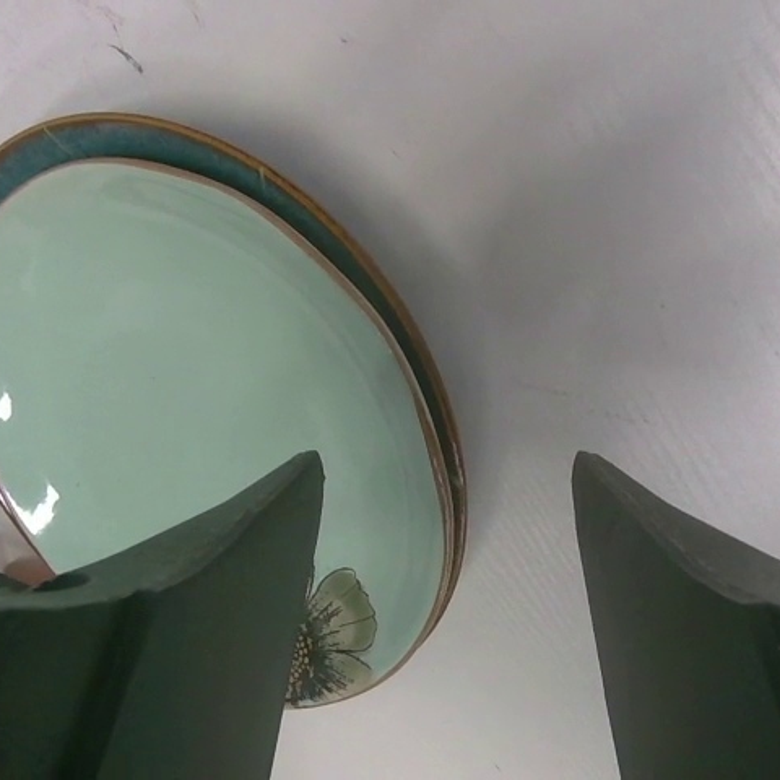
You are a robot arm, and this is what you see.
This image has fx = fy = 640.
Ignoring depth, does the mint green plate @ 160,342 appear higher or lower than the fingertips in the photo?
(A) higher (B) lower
(A)
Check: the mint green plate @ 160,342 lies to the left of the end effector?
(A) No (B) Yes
(B)
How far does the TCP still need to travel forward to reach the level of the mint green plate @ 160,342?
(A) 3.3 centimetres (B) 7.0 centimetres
(B)
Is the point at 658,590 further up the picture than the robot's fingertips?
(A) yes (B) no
(B)
